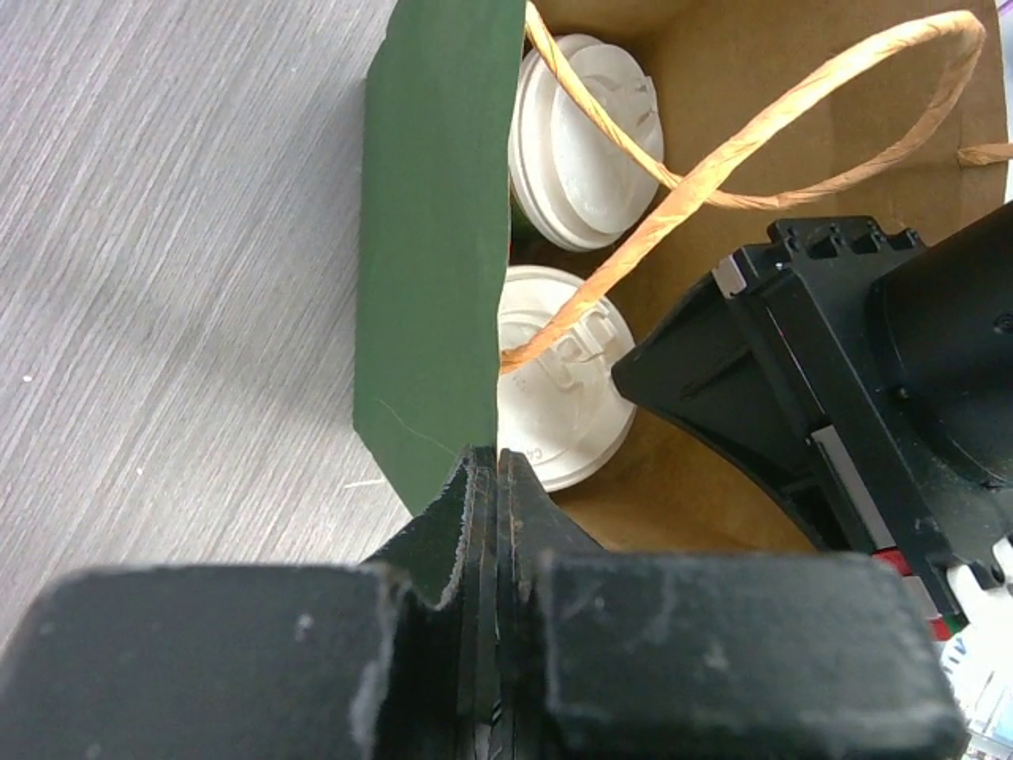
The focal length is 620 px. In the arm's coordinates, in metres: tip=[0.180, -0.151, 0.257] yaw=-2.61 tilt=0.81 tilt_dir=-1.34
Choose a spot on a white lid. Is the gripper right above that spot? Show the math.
White lid: at (564, 415)
Going straight down, the gripper lands at: (379, 371)
Offset right in the picture ≈ 0.053 m
Offset up in the picture ≈ -0.005 m
Picture right, in the arm's axes = (cos(yaw), sin(yaw)) = (cos(-2.61), sin(-2.61)) = (-0.862, -0.507)
Picture up, in the arm's axes = (-sin(yaw), cos(yaw)) = (0.507, -0.862)
Move = offset right × picture right + offset up × picture up = 0.053 × (-0.862, -0.507) + (-0.005) × (0.507, -0.862) = (-0.048, -0.023) m
Target = tip + move = (0.180, -0.151) + (-0.048, -0.023) = (0.132, -0.174) m
Distance to move = √((-0.048)² + (-0.023)²) = 0.053 m
Lined up (within 0.02 m)? 0.053 ≥ 0.02, so no
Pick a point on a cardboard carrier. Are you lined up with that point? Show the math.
Cardboard carrier: at (437, 91)
Going straight down, the gripper lands at: (379, 371)
Offset right in the picture ≈ -0.001 m
Offset up in the picture ≈ 0.104 m
Picture right, in the arm's axes = (cos(yaw), sin(yaw)) = (cos(-2.61), sin(-2.61)) = (-0.862, -0.507)
Picture up, in the arm's axes = (-sin(yaw), cos(yaw)) = (0.507, -0.862)
Move = offset right × picture right + offset up × picture up = -0.001 × (-0.862, -0.507) + 0.104 × (0.507, -0.862) = (0.054, -0.089) m
Target = tip + move = (0.180, -0.151) + (0.054, -0.089) = (0.234, -0.240) m
Distance to move = √(0.054² + (-0.089)²) = 0.104 m
Lined up (within 0.02 m)? 0.104 ≥ 0.02, so no
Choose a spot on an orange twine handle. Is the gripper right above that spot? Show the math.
Orange twine handle: at (863, 56)
Going straight down, the gripper lands at: (379, 371)
Offset right in the picture ≈ 0.084 m
Offset up in the picture ≈ 0.095 m
Picture right, in the arm's axes = (cos(yaw), sin(yaw)) = (cos(-2.61), sin(-2.61)) = (-0.862, -0.507)
Picture up, in the arm's axes = (-sin(yaw), cos(yaw)) = (0.507, -0.862)
Move = offset right × picture right + offset up × picture up = 0.084 × (-0.862, -0.507) + 0.095 × (0.507, -0.862) = (-0.024, -0.124) m
Target = tip + move = (0.180, -0.151) + (-0.024, -0.124) = (0.156, -0.275) m
Distance to move = √((-0.024)² + (-0.124)²) = 0.126 m
Lined up (within 0.02 m)? 0.126 ≥ 0.02, so no
